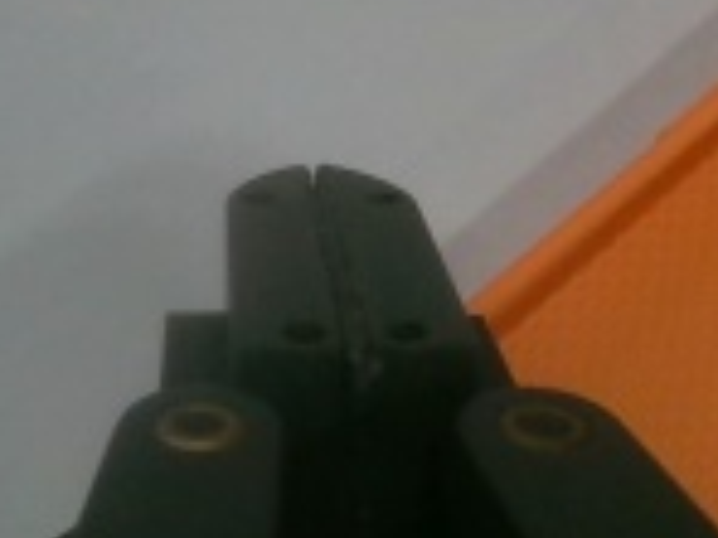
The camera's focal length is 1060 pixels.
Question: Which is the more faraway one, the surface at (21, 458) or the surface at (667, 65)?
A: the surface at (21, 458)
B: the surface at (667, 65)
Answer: B

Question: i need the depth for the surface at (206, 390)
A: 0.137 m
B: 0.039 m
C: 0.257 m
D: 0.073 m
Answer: D

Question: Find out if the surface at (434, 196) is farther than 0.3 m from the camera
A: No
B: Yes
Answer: A

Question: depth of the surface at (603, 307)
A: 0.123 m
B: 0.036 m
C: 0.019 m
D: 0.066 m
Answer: A

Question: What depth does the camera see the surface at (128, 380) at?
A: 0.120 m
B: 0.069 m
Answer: A

